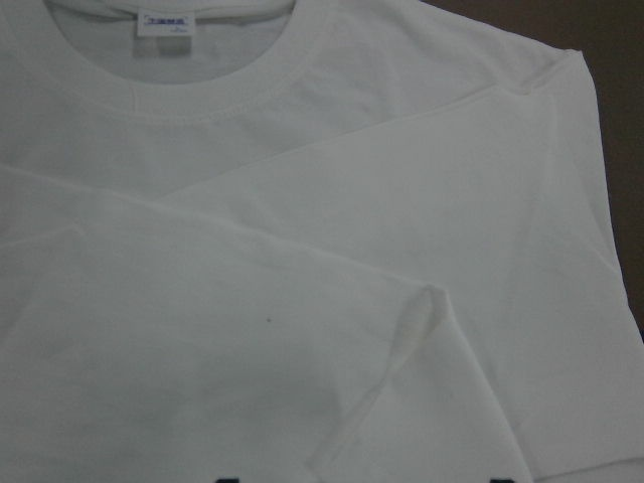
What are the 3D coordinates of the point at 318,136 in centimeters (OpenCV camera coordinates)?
(-0.3, -5.8, 26.1)

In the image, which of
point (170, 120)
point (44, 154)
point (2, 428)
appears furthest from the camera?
point (170, 120)

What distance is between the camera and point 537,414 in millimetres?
231

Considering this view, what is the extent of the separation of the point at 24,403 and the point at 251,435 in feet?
0.301

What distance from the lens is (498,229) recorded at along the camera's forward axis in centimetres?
26.3

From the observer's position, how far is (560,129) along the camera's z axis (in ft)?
0.985

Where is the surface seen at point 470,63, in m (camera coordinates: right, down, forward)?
(0.096, -0.115, 0.304)

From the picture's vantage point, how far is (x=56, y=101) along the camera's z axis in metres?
0.235

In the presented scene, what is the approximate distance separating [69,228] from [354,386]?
15.1cm

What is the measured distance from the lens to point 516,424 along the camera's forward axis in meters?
0.227

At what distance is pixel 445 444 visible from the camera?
214mm

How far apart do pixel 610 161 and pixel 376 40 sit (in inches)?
6.69

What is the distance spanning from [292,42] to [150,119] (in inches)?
3.84

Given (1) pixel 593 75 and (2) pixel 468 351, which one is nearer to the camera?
(2) pixel 468 351

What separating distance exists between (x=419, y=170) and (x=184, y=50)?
0.149m

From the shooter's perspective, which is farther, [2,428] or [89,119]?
[89,119]

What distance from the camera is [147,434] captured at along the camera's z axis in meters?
0.191

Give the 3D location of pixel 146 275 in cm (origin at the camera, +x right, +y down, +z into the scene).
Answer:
(-8.1, 1.6, 21.4)

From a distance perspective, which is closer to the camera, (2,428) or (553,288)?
(2,428)

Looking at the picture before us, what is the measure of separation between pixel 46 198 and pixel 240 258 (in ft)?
0.309

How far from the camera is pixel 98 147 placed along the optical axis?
23.2 centimetres

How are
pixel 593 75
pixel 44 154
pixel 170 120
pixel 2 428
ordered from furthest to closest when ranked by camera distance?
pixel 593 75
pixel 170 120
pixel 44 154
pixel 2 428

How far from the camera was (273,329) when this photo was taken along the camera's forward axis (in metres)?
0.217
